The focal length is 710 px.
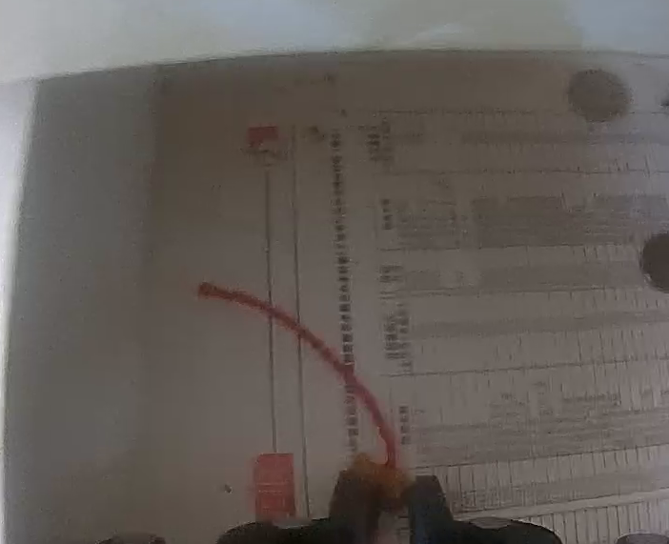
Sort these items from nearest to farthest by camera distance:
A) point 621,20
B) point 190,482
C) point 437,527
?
point 621,20, point 437,527, point 190,482

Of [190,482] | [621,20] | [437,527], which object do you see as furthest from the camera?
[190,482]

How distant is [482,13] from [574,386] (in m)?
0.123

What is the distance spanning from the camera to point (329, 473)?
161mm

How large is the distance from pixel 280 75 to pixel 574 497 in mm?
138

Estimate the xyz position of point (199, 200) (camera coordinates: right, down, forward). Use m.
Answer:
(-0.035, -0.019, 0.185)

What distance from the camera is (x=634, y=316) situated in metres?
0.174

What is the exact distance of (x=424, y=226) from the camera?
183 mm

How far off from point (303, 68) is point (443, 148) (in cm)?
4.7

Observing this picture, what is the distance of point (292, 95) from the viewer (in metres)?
0.196

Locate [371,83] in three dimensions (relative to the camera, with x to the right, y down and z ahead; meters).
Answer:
(0.010, -0.054, 0.198)

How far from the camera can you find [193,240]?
18.1cm

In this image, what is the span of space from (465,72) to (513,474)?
113 millimetres

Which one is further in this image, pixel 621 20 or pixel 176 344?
pixel 176 344

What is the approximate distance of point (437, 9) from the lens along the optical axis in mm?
66

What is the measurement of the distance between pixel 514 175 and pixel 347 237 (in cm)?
4.9

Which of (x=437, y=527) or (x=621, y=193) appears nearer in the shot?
(x=437, y=527)

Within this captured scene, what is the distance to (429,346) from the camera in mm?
172

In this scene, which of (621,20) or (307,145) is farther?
(307,145)

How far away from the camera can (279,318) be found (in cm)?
17.4

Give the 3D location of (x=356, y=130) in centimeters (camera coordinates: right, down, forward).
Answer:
(0.6, -3.9, 19.3)

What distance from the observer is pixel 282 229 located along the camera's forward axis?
182 millimetres

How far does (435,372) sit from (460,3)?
0.116 metres
